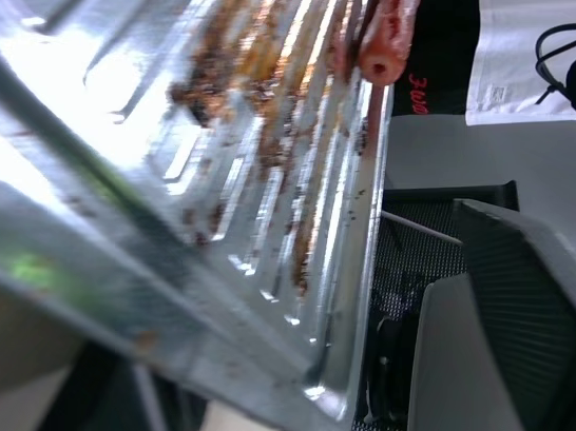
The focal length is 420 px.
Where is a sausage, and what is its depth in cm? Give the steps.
Pixel: (386, 42)
Opposite edges: (369, 23), (412, 35)
Apparent size = √((412 - 369)² + (35 - 23)²) = 45 px
Actual size ≈ 1.9 cm
Depth = focal length · actual size / apparent size = 420 · 1.9 / 45 = 17.7 cm
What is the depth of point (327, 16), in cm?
15.5
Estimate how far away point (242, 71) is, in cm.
10.9
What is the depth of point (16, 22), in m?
0.069
